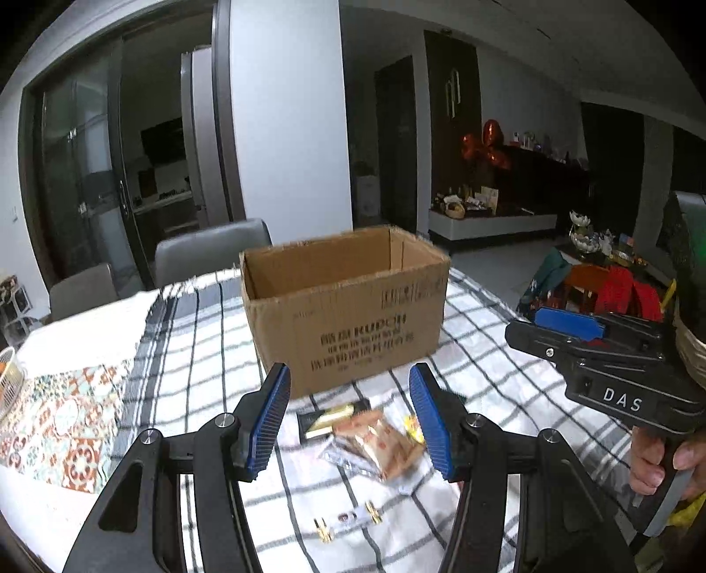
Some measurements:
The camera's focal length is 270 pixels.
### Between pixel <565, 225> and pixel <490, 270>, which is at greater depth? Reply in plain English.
Pixel <565, 225> sits farther back.

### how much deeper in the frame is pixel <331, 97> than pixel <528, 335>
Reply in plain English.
100 cm.

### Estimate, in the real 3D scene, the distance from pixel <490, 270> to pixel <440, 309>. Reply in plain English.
Just about 219 cm.

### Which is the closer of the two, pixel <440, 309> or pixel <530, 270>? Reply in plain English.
Pixel <440, 309>, by the look of it.

